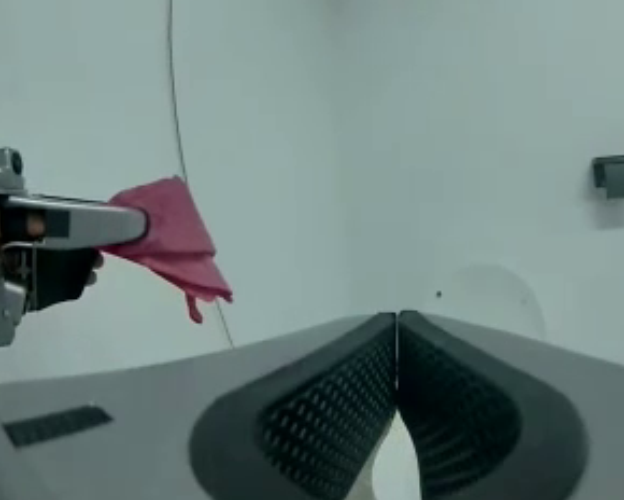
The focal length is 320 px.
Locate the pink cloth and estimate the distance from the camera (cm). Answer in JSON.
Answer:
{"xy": [179, 242], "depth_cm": 28.6}

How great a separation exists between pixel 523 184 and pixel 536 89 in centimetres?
33.2

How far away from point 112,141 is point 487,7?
1.257 meters

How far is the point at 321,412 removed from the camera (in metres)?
0.083

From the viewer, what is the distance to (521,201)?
922mm

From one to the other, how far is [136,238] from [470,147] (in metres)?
1.064

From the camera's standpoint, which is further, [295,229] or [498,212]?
[295,229]

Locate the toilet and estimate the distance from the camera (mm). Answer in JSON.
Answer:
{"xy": [476, 311], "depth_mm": 811}

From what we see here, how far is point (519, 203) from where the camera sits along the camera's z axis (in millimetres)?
930

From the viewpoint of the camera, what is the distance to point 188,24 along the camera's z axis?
0.808m

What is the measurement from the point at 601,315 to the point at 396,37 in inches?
51.23

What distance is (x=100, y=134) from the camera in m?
0.704

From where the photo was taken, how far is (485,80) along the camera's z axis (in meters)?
0.909

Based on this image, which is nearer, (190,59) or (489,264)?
(190,59)

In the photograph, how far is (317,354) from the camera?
89 mm

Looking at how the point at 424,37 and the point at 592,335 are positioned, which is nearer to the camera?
the point at 592,335

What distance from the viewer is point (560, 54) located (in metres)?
0.715

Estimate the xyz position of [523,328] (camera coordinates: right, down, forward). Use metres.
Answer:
(0.515, 0.227, 0.724)

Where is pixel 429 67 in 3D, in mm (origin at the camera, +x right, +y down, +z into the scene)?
(423, -680, 1036)
